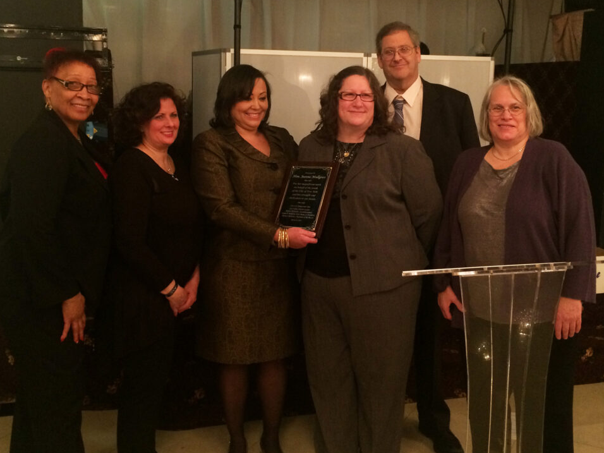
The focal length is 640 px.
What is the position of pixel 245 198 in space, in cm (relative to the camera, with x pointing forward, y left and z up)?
(232, 20, 10)

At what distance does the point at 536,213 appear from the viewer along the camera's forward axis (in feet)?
6.43

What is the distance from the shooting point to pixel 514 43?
5.12 meters

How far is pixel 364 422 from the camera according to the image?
93.6 inches

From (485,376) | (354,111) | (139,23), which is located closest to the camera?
(485,376)

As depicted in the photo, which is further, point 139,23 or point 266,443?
point 139,23

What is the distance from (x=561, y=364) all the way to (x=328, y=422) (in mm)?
851

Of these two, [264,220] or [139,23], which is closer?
[264,220]

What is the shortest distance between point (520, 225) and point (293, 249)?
0.82 meters

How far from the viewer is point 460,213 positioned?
6.98ft

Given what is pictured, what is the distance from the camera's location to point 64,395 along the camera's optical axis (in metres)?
2.11

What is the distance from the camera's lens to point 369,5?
4703 mm

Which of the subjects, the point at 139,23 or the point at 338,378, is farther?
the point at 139,23

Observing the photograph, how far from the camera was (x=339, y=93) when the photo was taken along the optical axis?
2.22 m

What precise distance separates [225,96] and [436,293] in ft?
3.74

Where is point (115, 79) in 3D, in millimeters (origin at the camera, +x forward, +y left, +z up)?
(4275, 1240, 976)

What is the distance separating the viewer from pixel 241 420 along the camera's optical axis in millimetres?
2499

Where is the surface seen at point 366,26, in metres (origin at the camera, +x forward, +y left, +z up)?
(4.72, -0.47, 1.47)

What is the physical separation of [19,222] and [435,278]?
1.38 meters

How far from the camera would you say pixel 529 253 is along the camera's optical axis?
6.49ft

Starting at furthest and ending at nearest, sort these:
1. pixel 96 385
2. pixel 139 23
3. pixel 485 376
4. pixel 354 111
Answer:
pixel 139 23, pixel 96 385, pixel 354 111, pixel 485 376

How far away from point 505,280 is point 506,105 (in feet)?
1.97

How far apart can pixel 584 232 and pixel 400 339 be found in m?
0.72
